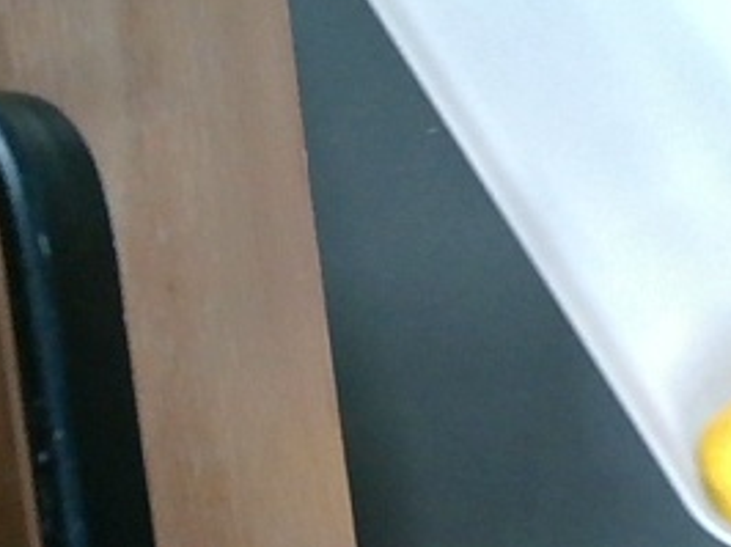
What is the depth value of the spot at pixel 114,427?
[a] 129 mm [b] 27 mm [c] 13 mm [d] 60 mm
[a] 129 mm
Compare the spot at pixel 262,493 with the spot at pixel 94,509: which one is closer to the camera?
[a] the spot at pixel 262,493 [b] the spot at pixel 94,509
[b] the spot at pixel 94,509
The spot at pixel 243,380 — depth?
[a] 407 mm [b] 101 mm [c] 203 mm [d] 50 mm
[c] 203 mm
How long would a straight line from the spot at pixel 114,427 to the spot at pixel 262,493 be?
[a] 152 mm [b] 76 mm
[b] 76 mm
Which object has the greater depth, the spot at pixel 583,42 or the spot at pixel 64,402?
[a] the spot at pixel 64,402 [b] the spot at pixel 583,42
[b] the spot at pixel 583,42
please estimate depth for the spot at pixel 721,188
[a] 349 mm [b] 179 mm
[a] 349 mm
